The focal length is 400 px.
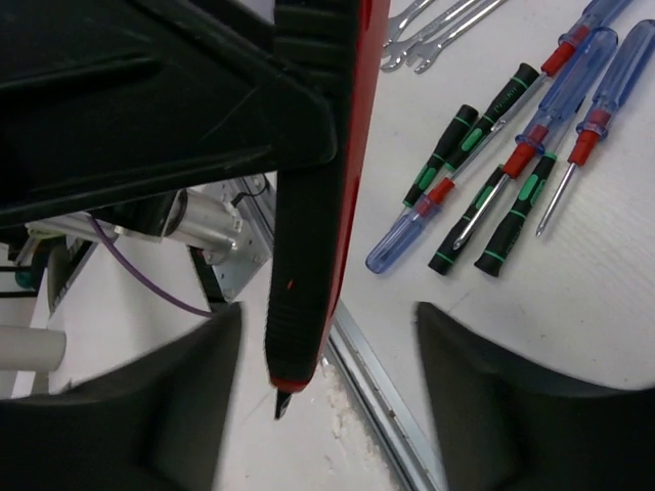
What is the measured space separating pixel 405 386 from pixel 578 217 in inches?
7.01

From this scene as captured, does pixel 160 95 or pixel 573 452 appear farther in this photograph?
pixel 160 95

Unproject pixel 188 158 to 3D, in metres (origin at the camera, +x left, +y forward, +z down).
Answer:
(0.032, 0.090, -0.020)

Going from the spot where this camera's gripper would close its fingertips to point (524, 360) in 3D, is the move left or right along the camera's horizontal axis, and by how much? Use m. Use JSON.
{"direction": "right", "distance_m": 0.045}

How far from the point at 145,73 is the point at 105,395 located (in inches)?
2.54

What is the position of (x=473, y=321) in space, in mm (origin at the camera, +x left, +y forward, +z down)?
(-105, 301, 55)

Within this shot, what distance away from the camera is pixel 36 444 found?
0.049m

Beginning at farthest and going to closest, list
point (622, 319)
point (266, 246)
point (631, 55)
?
point (266, 246) > point (631, 55) > point (622, 319)

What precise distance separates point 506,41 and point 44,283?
45.45 inches

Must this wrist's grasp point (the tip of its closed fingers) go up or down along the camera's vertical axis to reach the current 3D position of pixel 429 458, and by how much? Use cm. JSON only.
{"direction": "down", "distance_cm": 13.2}

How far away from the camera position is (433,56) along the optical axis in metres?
0.389

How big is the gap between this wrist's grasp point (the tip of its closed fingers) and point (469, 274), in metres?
0.196

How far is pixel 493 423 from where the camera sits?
0.253 feet

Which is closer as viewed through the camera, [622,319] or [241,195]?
[622,319]

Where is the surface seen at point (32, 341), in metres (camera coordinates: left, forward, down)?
(0.567, 0.751, 0.175)

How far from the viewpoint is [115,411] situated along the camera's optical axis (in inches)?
2.38

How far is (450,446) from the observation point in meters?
0.105

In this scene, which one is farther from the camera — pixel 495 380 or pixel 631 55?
pixel 631 55

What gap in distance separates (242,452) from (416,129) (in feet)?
1.209

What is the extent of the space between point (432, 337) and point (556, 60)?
0.281 m

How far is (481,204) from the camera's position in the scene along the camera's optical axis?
1.013ft

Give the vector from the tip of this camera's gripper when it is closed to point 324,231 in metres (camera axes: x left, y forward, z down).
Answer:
(0.000, -0.054, -0.027)

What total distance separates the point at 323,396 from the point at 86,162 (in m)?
0.317

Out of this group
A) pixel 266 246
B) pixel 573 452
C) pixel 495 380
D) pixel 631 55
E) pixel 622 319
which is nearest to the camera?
pixel 573 452

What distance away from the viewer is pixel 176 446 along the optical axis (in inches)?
3.30

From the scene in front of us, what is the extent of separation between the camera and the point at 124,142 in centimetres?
9.0

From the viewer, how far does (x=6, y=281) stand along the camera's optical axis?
185.3 centimetres
